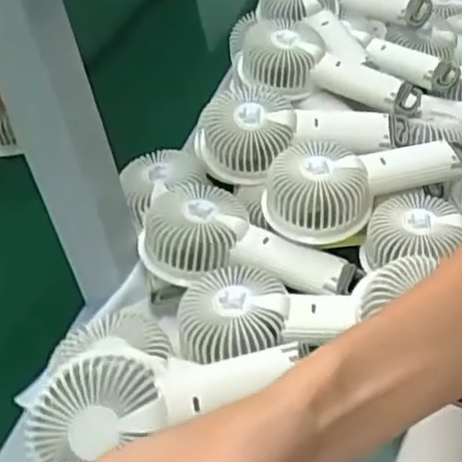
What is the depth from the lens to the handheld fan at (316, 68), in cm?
65.8
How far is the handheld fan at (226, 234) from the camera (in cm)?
53.1
